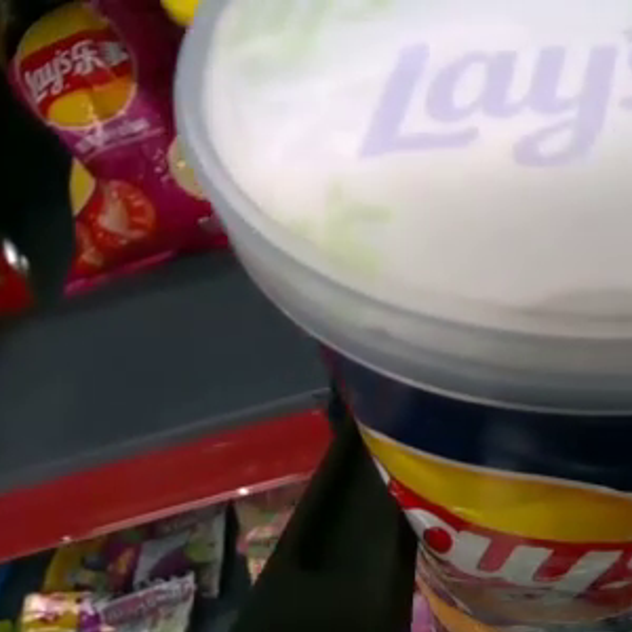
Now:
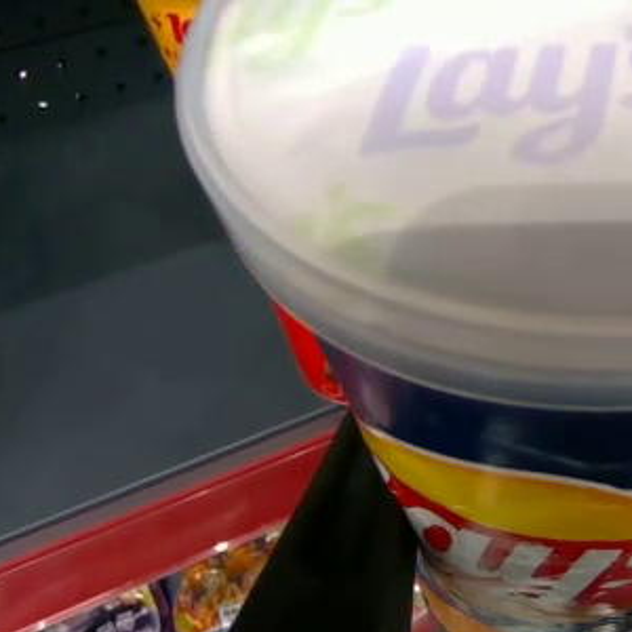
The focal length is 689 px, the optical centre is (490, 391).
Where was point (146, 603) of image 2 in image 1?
hidden
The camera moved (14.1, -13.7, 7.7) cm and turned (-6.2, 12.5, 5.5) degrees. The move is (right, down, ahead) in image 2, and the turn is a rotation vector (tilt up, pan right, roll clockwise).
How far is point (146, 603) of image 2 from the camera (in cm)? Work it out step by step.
Match in image 1: hidden, so can't triangulate
Depth ~ 68.4 cm
